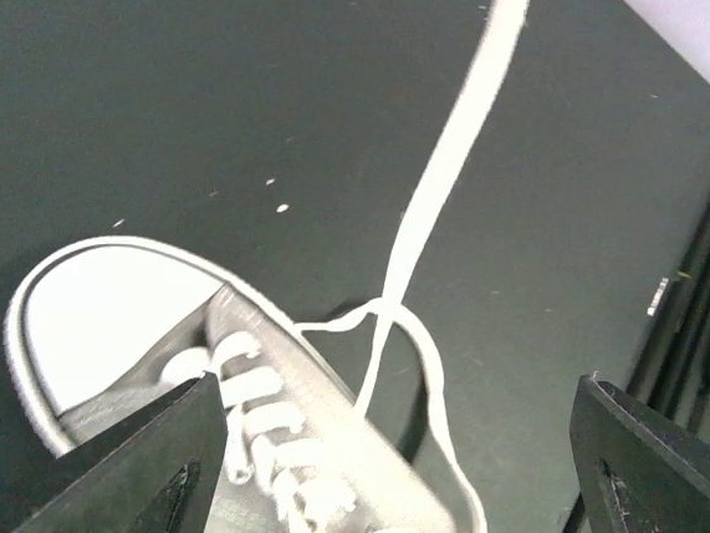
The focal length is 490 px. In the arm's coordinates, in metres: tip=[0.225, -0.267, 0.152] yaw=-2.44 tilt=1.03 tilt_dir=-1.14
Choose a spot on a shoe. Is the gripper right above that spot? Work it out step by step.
Shoe: at (122, 318)
Going straight down, the gripper lands at: (297, 450)
Offset right in the picture ≈ -0.065 m
Offset up in the picture ≈ 0.043 m
Picture right, in the arm's axes = (cos(yaw), sin(yaw)) = (cos(-2.44), sin(-2.44)) = (-0.764, -0.645)
Picture up, in the arm's axes = (-sin(yaw), cos(yaw)) = (0.645, -0.764)
Move = offset right × picture right + offset up × picture up = -0.065 × (-0.764, -0.645) + 0.043 × (0.645, -0.764) = (0.077, 0.009) m
Goal = tip + move = (0.225, -0.267) + (0.077, 0.009) = (0.302, -0.258) m
Length of the move = √(0.077² + 0.009²) = 0.078 m
Lined up (within 0.02 m)? 0.078 ≥ 0.02, so no
